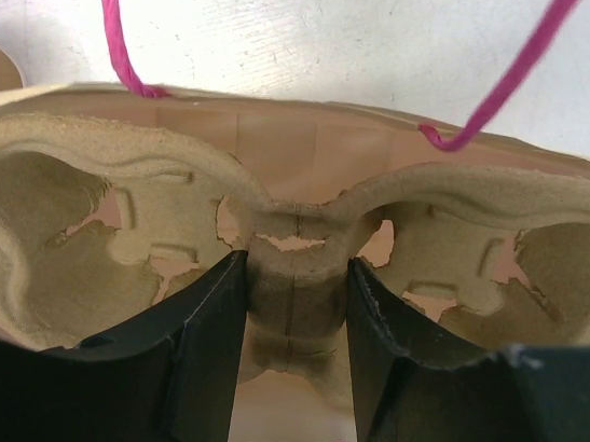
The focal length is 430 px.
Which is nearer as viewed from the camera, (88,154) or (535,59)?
(88,154)

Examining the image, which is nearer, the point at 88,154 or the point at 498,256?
the point at 88,154

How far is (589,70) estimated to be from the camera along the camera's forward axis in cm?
36.3

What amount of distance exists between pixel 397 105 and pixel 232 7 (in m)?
0.16

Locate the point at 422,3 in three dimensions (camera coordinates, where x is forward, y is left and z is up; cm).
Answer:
(34.2, -10.5, 18.0)

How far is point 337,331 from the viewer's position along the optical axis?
0.465 ft

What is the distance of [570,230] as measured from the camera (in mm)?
126

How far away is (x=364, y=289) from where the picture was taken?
0.11m

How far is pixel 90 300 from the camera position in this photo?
0.509 feet

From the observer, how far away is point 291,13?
0.34 m

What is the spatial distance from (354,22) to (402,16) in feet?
0.13

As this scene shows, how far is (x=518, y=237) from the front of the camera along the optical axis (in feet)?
0.47

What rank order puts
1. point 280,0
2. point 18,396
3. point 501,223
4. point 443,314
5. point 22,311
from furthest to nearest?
point 280,0
point 443,314
point 22,311
point 501,223
point 18,396

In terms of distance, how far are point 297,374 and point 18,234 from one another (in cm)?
10.2

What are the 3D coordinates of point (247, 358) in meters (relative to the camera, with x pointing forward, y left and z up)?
(0.153, 0.017, -0.049)

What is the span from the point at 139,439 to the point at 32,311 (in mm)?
101

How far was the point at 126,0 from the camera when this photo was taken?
333 mm

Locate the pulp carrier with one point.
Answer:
[475, 232]
